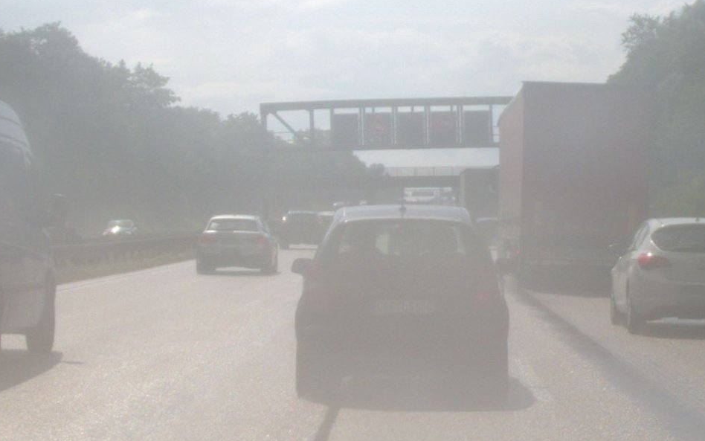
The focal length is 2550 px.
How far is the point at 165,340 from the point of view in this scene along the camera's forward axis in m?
29.4

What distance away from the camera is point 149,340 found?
29.5 m

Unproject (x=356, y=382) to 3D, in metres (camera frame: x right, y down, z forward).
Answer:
(0.03, 1.27, 20.13)

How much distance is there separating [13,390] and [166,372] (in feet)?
8.89

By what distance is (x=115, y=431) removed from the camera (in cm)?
1786

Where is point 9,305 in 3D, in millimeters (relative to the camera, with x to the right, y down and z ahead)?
(-3129, 770, 23376)

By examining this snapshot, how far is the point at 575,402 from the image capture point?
20360 mm

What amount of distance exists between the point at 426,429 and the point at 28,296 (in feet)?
23.3

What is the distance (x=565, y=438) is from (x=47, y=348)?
1001cm

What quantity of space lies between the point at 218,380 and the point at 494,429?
5.40 meters

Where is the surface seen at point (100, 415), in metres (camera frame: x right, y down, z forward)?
(-1.87, 1.44, 18.94)

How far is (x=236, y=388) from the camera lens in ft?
72.3

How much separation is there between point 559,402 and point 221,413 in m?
2.82

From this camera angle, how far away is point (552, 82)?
50128mm

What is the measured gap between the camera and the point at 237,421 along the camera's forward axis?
1839 cm

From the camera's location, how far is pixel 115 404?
19.8 m

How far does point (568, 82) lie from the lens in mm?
50089

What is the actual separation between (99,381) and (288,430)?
5092mm
